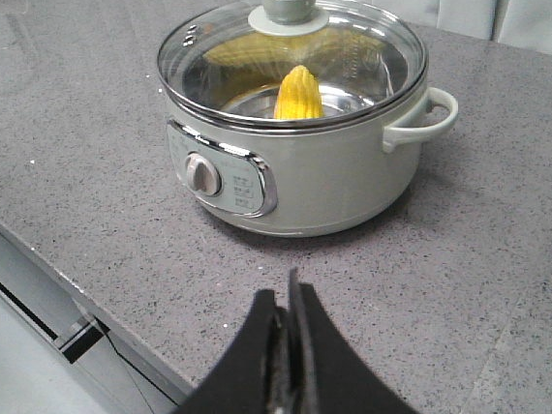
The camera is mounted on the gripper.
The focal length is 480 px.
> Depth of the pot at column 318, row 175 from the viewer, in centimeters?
37.3
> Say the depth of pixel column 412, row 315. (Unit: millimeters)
387
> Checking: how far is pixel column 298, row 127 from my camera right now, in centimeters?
34.7
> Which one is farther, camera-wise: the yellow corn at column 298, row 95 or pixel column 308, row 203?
yellow corn at column 298, row 95
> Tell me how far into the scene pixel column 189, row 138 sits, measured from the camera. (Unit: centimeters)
38.7
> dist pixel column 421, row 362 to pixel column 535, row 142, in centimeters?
31.1
